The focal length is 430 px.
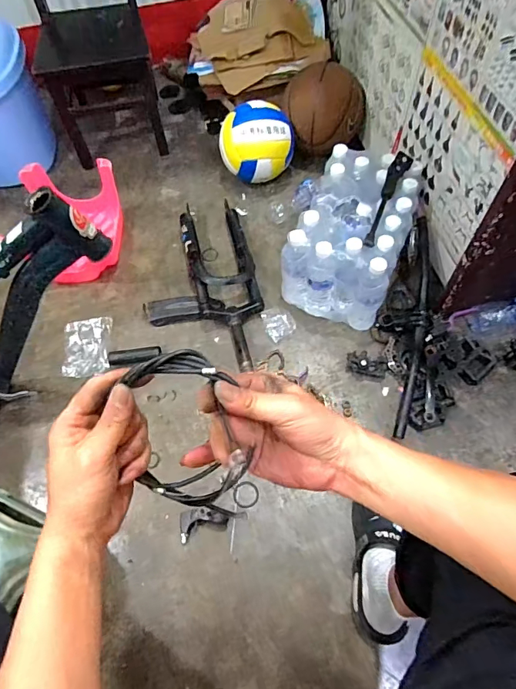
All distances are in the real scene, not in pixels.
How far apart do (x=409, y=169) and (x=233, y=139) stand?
463 millimetres

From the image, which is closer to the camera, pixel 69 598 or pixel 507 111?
pixel 69 598

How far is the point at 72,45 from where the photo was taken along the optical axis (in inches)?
48.66

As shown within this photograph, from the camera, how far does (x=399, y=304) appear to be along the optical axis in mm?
1060

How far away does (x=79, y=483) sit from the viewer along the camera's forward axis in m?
0.332

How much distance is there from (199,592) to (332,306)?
26.08 inches

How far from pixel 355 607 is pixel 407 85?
3.610 feet

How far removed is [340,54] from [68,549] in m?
1.525

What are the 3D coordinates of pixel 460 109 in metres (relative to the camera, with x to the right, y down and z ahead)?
(0.396, -0.457, 0.837)

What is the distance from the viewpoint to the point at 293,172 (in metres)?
1.308

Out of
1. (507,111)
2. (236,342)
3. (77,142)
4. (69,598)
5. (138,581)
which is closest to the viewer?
(69,598)

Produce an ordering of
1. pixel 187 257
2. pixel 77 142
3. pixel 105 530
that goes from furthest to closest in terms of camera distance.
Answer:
pixel 77 142 → pixel 187 257 → pixel 105 530

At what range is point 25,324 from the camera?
0.790m

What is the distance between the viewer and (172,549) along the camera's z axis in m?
0.810

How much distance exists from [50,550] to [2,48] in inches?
53.16

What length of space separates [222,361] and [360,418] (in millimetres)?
340

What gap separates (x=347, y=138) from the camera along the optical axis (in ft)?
4.069

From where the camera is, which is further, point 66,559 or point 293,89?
point 293,89

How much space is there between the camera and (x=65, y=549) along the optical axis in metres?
0.330

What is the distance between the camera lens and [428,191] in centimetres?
101.2

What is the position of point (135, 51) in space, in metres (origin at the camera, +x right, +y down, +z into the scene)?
(-0.358, -0.859, 1.260)

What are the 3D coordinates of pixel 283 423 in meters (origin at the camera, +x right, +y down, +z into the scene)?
(0.020, 0.061, 0.333)
